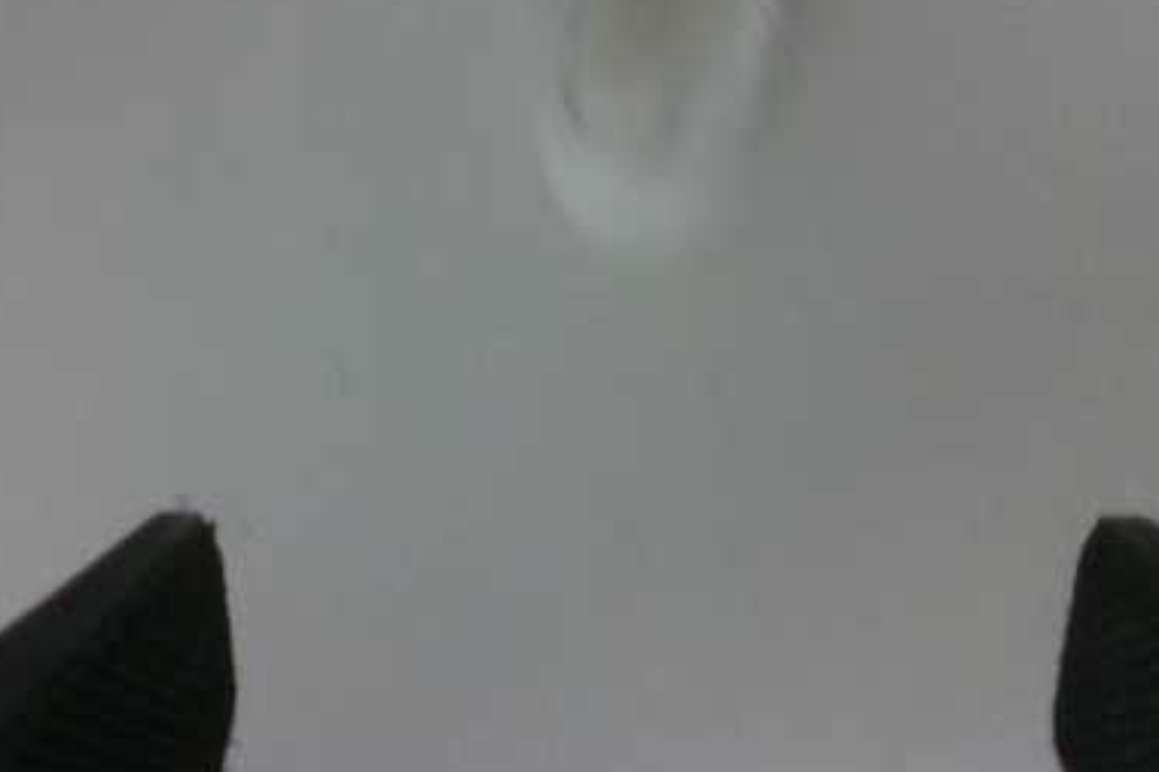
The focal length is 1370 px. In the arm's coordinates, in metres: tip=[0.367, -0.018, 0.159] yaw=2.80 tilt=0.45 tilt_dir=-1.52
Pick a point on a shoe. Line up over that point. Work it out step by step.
Shoe: pixel (675, 13)
Where the gripper would land: (739, 481)
Error right in the picture ≈ -0.011 m
Error up in the picture ≈ 0.094 m
Picture right, in the arm's axes = (cos(yaw), sin(yaw)) = (cos(2.80), sin(2.80)) = (-0.942, 0.335)
Picture up, in the arm's axes = (-sin(yaw), cos(yaw)) = (-0.335, -0.942)
Move = error right * picture right + error up * picture up = -0.011 * (-0.942, 0.335) + 0.094 * (-0.335, -0.942) = (-0.021, -0.092) m
Target = tip + move = (0.367, -0.018) + (-0.021, -0.092) = (0.346, -0.110) m
Length of the move = sqrt((-0.021)^2 + (-0.092)^2) = 0.094 m
Lined up before moving (within 0.02 m)? 0.094 >= 0.02, so no
